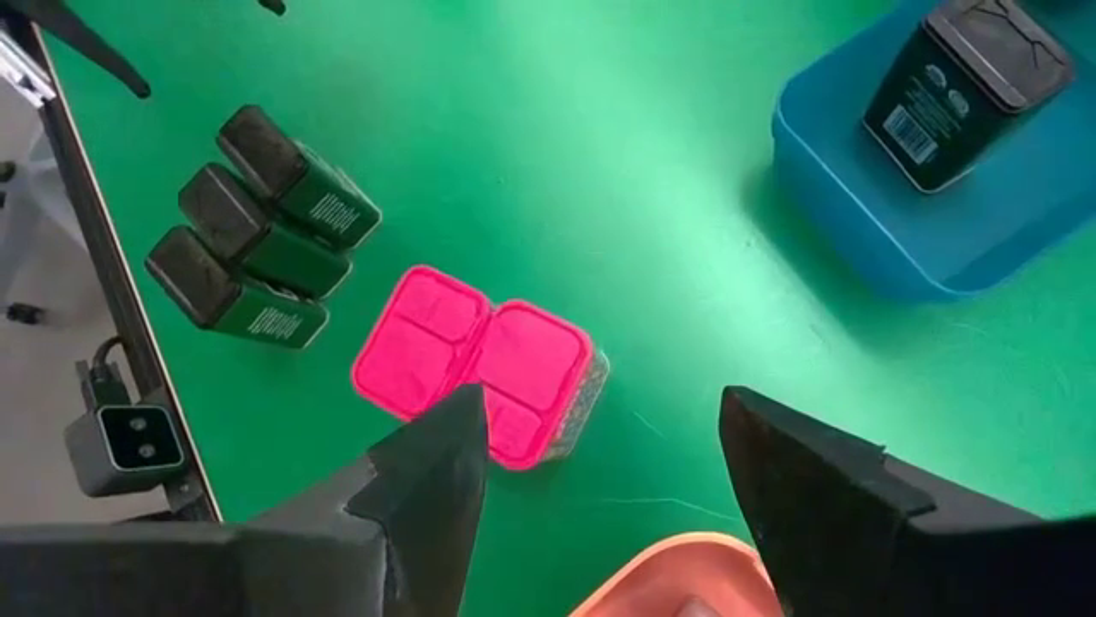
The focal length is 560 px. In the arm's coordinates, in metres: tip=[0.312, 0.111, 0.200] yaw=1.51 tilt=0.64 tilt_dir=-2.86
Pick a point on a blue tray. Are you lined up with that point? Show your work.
Blue tray: pixel (937, 245)
Going straight down, the gripper lands at: (665, 430)
Error right in the picture ≈ 0.145 m
Error up in the picture ≈ 0.094 m
Picture right, in the arm's axes = (cos(yaw), sin(yaw)) = (cos(1.51), sin(1.51)) = (0.061, 0.998)
Picture up, in the arm's axes = (-sin(yaw), cos(yaw)) = (-0.998, 0.061)
Move = error right × picture right + error up × picture up = 0.145 × (0.061, 0.998) + 0.094 × (-0.998, 0.061) = (-0.085, 0.150) m
New position = tip + move = (0.312, 0.111) + (-0.085, 0.150) = (0.227, 0.261) m
Distance to move = √((-0.085)² + 0.150²) = 0.172 m
Lined up (within 0.02 m)? 0.172 ≥ 0.02, so no
